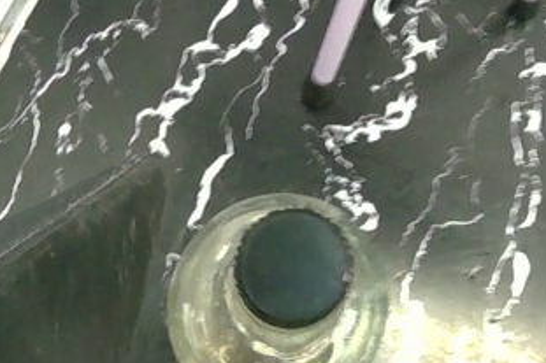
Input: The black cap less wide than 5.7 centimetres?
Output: yes
